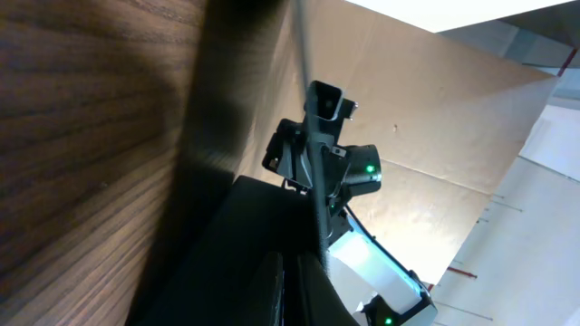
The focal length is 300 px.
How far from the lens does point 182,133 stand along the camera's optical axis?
10.6cm

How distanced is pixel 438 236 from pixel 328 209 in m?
0.843

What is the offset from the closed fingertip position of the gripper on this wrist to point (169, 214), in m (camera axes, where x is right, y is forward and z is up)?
(-0.050, 0.026, 0.013)

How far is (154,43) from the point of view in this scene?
0.220ft

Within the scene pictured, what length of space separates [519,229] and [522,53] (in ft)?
10.116

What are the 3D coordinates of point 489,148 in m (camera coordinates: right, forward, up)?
(0.655, 0.970, 0.048)

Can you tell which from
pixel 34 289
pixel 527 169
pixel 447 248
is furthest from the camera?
pixel 527 169

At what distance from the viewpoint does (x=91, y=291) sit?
0.250 ft

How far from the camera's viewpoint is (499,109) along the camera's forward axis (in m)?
0.928

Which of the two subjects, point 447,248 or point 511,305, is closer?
point 447,248

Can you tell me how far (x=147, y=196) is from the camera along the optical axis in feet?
0.305

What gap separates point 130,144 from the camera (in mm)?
71

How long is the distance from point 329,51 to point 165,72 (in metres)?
0.902

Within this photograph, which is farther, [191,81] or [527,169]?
[527,169]

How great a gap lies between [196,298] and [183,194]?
0.051 m

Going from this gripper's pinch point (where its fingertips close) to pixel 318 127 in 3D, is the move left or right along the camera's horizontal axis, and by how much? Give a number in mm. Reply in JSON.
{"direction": "right", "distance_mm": 33}

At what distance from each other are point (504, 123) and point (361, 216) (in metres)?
0.556

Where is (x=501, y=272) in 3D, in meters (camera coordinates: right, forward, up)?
(2.348, 3.271, -1.221)

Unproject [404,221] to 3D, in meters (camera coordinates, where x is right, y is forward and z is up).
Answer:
(0.408, 1.068, -0.211)

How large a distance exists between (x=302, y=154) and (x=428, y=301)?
1.145ft

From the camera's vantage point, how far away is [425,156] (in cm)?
98.9

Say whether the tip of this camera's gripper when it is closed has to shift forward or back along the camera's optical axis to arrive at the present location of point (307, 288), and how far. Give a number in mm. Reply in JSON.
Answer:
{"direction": "back", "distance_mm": 27}

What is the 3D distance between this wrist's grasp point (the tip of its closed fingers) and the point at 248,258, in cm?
8.2

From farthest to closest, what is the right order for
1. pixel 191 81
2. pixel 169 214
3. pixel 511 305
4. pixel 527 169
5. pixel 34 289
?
1. pixel 511 305
2. pixel 527 169
3. pixel 169 214
4. pixel 191 81
5. pixel 34 289

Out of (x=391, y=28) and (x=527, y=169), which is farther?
(x=527, y=169)

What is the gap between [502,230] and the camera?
3.234 metres

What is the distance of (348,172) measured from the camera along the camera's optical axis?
41.5 cm
